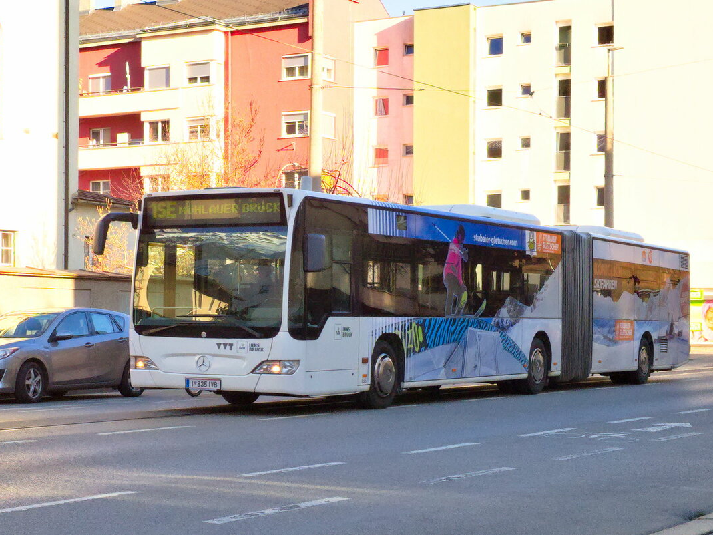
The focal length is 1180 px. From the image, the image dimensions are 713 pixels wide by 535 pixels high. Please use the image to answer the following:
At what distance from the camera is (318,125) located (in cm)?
2311

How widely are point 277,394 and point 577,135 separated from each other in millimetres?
44817

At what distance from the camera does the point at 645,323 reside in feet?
84.5

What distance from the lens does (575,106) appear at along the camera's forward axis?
188 feet

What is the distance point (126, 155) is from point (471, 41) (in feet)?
60.7

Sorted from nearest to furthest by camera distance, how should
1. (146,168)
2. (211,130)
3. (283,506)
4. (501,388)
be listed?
(283,506), (501,388), (211,130), (146,168)

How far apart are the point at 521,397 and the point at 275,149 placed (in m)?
41.5

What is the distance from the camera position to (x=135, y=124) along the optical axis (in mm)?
62529

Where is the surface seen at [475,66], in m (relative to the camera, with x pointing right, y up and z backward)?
(6.01, 10.13, -59.72)

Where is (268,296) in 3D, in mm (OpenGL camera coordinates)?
(-1085, -363, -14646)

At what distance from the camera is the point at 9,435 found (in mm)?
12214

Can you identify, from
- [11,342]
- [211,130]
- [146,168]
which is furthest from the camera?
[146,168]

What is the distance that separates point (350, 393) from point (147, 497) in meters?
7.44

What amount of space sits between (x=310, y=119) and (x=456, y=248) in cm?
559

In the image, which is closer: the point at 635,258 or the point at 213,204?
the point at 213,204

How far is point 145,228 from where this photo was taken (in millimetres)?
15530

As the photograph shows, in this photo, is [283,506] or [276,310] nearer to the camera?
[283,506]

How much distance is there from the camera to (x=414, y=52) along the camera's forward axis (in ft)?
199

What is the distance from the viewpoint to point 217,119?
44.8 m

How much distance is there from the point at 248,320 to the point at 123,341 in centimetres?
594

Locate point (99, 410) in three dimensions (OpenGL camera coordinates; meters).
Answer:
(-3.54, -1.97, -16.35)

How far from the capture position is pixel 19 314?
19.5 m

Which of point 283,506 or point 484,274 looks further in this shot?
point 484,274
